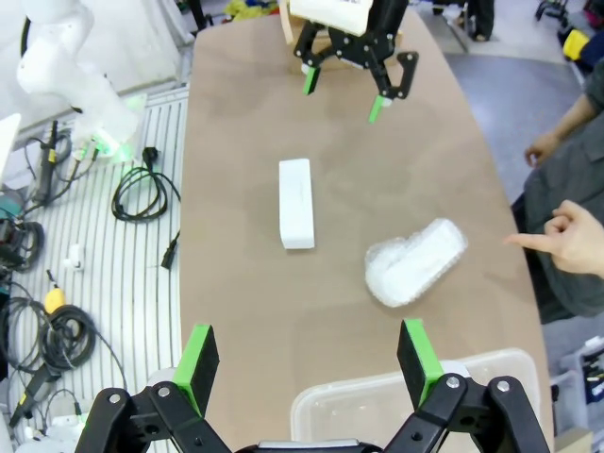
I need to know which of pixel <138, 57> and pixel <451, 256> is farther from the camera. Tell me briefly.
Pixel <138, 57> is further.

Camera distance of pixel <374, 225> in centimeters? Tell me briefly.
Maybe 56.0 cm.

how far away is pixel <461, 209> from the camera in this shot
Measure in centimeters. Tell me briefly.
Pixel <461, 209> sits about 55.9 cm away.

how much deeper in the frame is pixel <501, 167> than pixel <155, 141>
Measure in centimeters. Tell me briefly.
Just about 79.9 cm.

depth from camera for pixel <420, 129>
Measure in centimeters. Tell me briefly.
Close to 62.3 cm.

